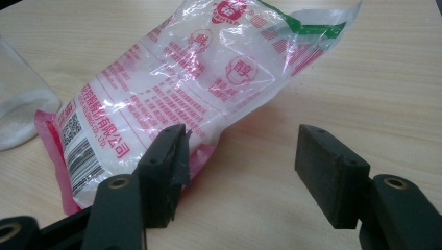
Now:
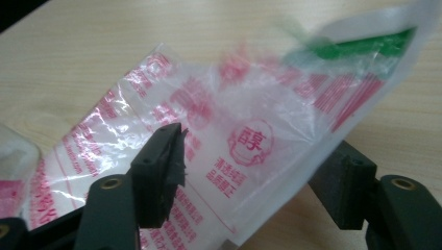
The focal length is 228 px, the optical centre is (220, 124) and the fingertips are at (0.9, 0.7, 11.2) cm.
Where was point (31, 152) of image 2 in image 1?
[54, 100]
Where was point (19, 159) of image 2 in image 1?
[42, 105]
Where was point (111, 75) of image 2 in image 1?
[121, 50]
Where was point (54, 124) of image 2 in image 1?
[71, 82]
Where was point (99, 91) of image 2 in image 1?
[110, 60]
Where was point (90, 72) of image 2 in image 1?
[102, 46]
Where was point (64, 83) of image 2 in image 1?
[77, 53]
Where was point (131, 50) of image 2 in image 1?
[138, 33]
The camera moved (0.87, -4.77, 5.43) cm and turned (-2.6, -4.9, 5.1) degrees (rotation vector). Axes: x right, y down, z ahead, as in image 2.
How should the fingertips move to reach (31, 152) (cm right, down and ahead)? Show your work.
Match in image 1: (54, 100)
Lens distortion: small
With the camera's turn undone = (54, 100) rotated by (2.6, 4.9, -5.1) degrees = (80, 104)
Disparity in x = 80 - 31 = 49 px
Pixels from centre = 80 - 220 = -140 px
Depth = (focal length * move right - pixels from centre * move ahead) / disparity = (228 * 0.87 - (-140) * 5.43) / 49 = (198.36 - (-760.2)) / 49 = 958.56 / 49 = 19.6 cm
Right of the camera ~ -16.5 cm
Down from the camera ~ 2.4 cm
Offset = (right, down, depth) - fingertips = (-16.5, 2.4, 19.6) - (0.9, 0.7, 11.2) = (-17.4, 1.7, 8.4) cm
Between the fingers? no
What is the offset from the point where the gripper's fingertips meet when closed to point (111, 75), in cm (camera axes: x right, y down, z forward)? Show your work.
Match in image 1: (121, 50)
Lens distortion: small
With the camera's turn undone = (121, 50) rotated by (2.6, 4.9, -5.1) degrees = (136, 49)
Disparity in y = 49 - 75 = -26 px
Pixels from centre = 49 - 124 = -75 px
Depth = (focal length * move down - pixels from centre * move ahead) / disparity = (228 * (-4.77) - (-75) * 5.43) / (-26) = (-1087.56 - (-407.25)) / (-26) = -680.31 / (-26) = 26.2 cm
Right of the camera ~ -12.8 cm
Down from the camera ~ -5.8 cm
Offset = (right, down, depth) - fingertips = (-12.8, -5.8, 26.2) - (0.9, 0.7, 11.2) = (-13.7, -6.5, 15.0) cm
Between the fingers? no
